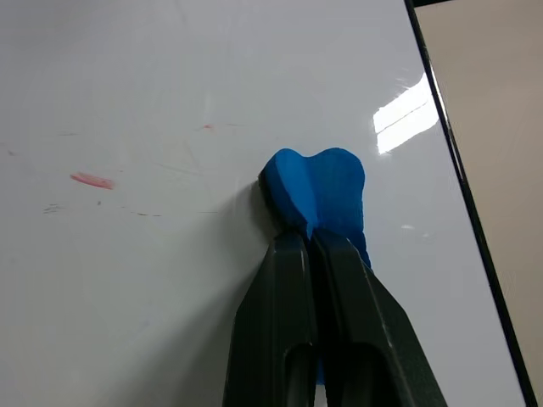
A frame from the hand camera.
What is the true 3D distance from the spot at x=63, y=237 to the spot at x=19, y=270? [cm] 1.3 cm.
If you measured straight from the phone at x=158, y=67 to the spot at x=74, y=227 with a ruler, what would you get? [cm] The camera can't see the phone from here.
Is an eraser in the frame? True or false? True.
